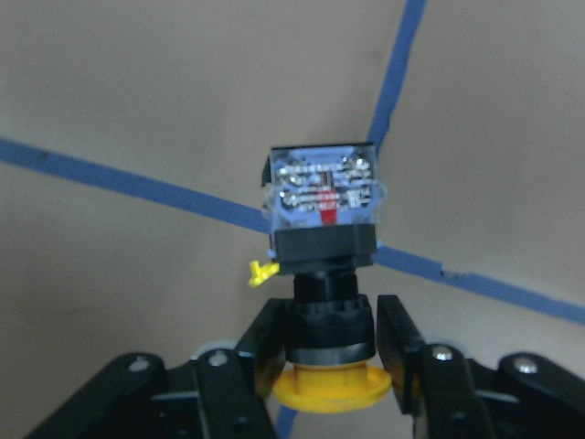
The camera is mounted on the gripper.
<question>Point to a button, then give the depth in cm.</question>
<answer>(322, 240), 13 cm</answer>
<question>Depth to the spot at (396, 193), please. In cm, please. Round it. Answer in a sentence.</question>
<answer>The range from the camera to the spot at (396, 193) is 21 cm.</answer>
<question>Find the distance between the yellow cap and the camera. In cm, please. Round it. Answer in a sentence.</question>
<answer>As far as I can tell, the yellow cap is 13 cm from the camera.</answer>
